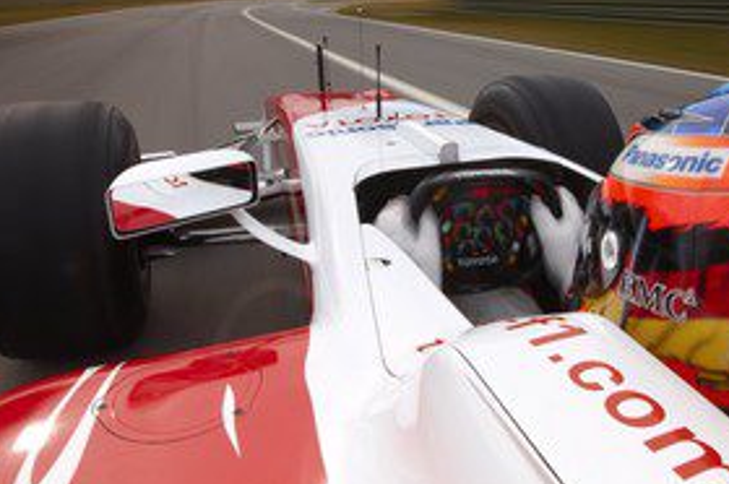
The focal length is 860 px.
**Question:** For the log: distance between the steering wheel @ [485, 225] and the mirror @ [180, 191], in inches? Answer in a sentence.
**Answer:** The actual distance between the steering wheel @ [485, 225] and the mirror @ [180, 191] is close to 16.1 in.

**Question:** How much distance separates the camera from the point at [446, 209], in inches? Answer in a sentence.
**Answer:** In camera coordinates, the point at [446, 209] has a depth of 46.7 in.

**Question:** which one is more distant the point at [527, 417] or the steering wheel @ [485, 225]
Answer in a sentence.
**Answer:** Out of the point at [527, 417] and the steering wheel @ [485, 225], the one further from the camera is the steering wheel @ [485, 225].

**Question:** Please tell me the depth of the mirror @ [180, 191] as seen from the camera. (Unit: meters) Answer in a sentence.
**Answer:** In camera coordinates, the mirror @ [180, 191] has a depth of 1.072 m.

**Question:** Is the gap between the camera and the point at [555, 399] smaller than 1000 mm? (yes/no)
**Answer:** Yes

